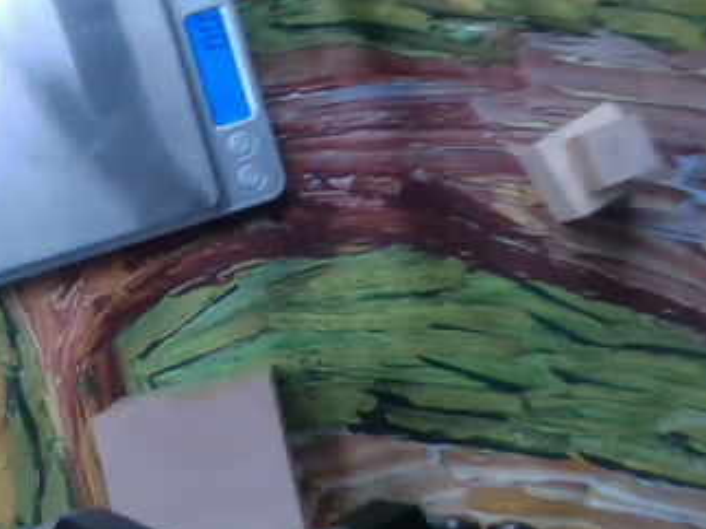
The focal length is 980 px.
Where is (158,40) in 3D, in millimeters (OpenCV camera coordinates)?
(-71, -82, 353)

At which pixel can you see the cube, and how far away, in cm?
(197, 471), 30.4 cm

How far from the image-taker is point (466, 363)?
0.369 metres

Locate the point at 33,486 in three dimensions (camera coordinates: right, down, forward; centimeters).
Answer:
(-11.7, 8.2, 35.6)

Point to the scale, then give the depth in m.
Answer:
[66,116], 0.350 m

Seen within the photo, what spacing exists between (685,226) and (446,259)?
88 millimetres

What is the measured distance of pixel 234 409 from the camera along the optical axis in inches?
12.10

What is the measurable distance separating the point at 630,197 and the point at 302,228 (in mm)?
121

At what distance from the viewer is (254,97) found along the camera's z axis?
14.12 inches

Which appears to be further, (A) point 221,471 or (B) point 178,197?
(B) point 178,197

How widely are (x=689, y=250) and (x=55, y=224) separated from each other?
232 mm

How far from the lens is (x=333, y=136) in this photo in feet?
1.206

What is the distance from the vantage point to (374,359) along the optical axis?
0.367 m

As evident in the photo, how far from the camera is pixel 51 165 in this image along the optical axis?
0.349 meters

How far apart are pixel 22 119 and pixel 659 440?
0.259 metres

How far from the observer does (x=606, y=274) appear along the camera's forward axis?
14.73 inches

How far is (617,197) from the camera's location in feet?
1.231

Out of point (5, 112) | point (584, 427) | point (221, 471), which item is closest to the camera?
point (221, 471)

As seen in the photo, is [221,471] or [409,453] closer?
[221,471]
